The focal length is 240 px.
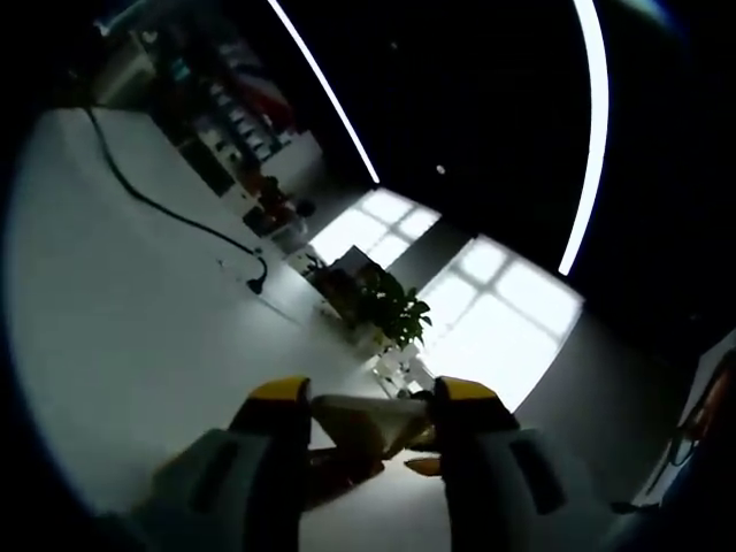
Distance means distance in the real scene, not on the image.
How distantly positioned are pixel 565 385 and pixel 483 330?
1.14 m

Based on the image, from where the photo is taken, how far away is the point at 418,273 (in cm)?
305.6

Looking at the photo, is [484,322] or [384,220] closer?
[484,322]

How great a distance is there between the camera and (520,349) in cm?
205.5

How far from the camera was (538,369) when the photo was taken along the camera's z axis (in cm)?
185.6

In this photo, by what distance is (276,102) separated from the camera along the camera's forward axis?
354.8cm

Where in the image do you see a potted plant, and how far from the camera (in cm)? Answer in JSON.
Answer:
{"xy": [391, 305], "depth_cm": 103.0}

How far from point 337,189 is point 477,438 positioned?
5.30 metres

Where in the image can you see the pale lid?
(366, 423)

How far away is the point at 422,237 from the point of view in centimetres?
336.0

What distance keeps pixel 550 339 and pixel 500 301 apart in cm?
73.3

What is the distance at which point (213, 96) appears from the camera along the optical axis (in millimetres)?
2639

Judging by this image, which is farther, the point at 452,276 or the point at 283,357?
the point at 452,276

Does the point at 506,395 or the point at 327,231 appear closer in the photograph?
the point at 506,395

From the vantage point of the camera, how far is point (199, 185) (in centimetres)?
60.0

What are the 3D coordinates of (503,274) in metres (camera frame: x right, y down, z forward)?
(1.520, 0.028, 2.580)

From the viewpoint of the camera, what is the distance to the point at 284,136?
402.7cm

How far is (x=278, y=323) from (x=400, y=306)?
0.67m

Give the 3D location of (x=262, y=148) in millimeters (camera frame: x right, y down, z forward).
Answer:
(-2176, -2379, 3859)
